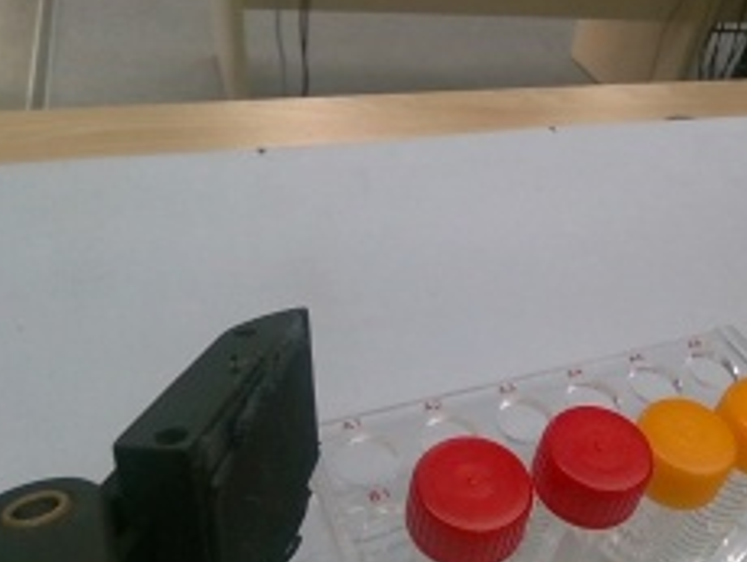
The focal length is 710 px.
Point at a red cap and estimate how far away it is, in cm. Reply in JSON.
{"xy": [469, 508], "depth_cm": 11.5}
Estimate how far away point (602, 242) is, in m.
0.403
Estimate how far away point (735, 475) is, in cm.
15.5
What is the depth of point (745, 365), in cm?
23.7
